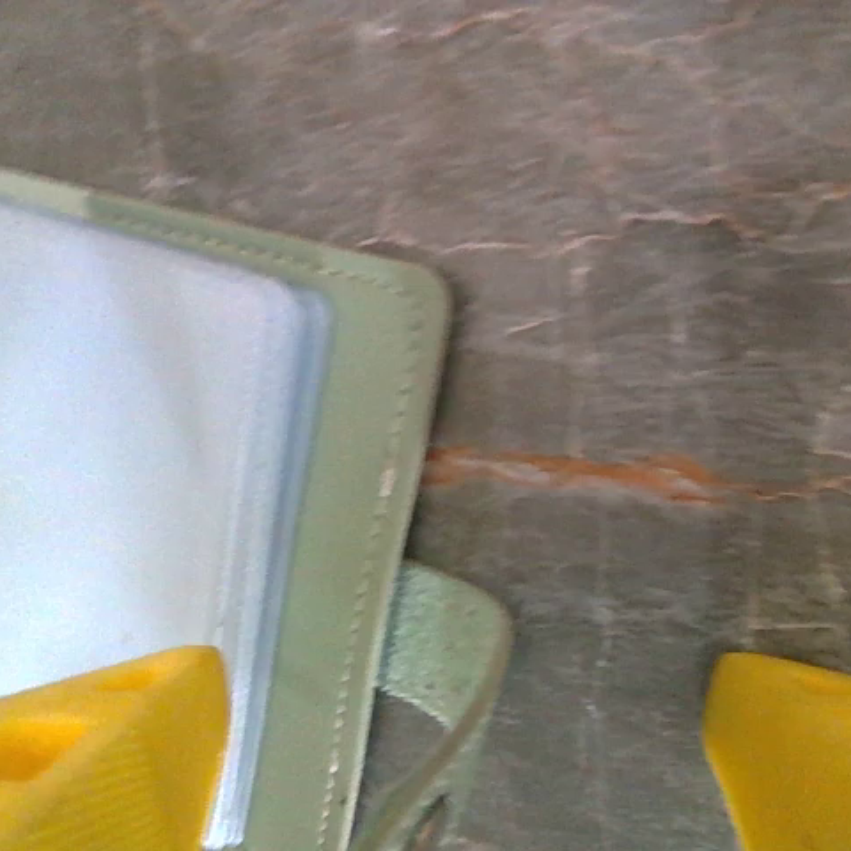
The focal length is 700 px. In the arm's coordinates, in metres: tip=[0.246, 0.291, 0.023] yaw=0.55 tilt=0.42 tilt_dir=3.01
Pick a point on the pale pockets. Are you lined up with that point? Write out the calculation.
Pale pockets: pixel (75, 445)
Going straight down, the gripper lands at: (491, 653)
Gap right in the image ≈ -0.064 m
Gap up in the image ≈ 0.029 m
Image right, in the arm's axes = (cos(yaw), sin(yaw)) = (cos(0.55), sin(0.55)) = (0.853, 0.523)
Image up, in the arm's axes = (-sin(yaw), cos(yaw)) = (-0.523, 0.853)
Move = gap right × image right + gap up × image up = -0.064 × (0.853, 0.523) + 0.029 × (-0.523, 0.853) = (-0.070, -0.009) m
New position = tip + move = (0.246, 0.291) + (-0.070, -0.009) = (0.176, 0.282) m
Length of the move = √((-0.070)² + (-0.009)²) = 0.071 m
Lined up (within 0.02 m)? 0.071 ≥ 0.02, so no
